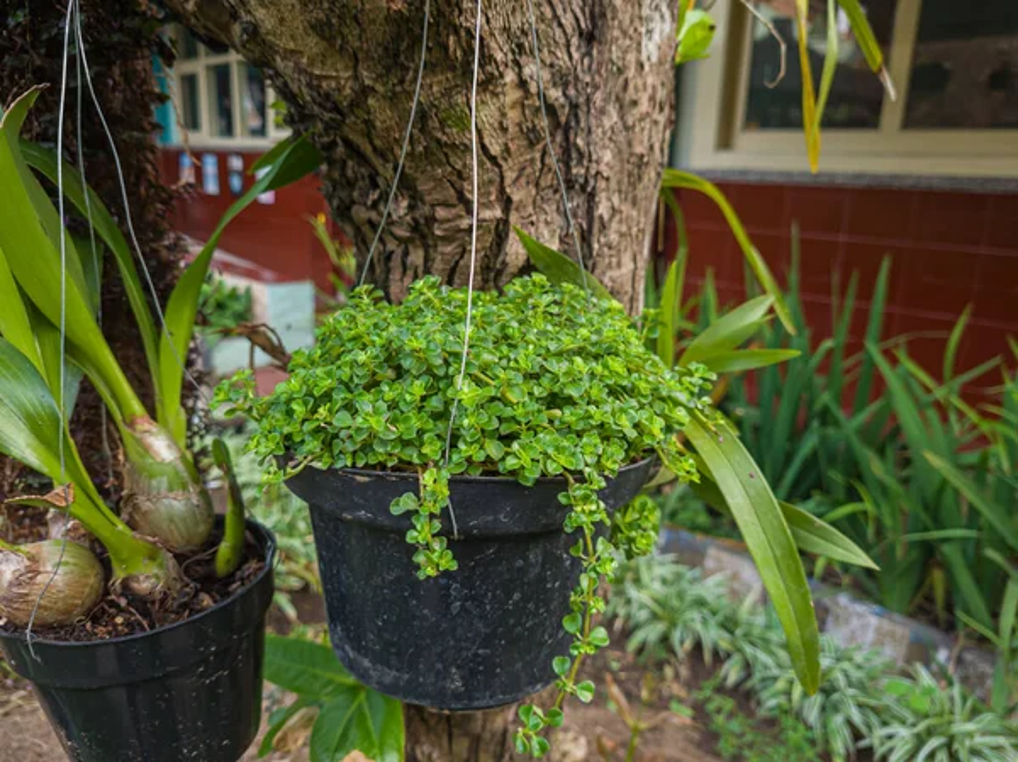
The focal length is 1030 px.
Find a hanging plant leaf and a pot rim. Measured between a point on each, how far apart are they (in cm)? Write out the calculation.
Hanging plant leaf: pixel (199, 268), depth ~ 69.0 cm
Pot rim: pixel (465, 477), depth ~ 54.1 cm
Gap across the image ~ 22.4 cm
Depth gap = 69.0 - 54.1 = 14.9 cm
Distance = sqrt(gap across the image**2 + depth gap**2) = sqrt(22.4**2 + 14.9**2) = 26.9 cm
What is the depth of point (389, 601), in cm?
59.1
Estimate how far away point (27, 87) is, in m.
0.680
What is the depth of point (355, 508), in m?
0.557
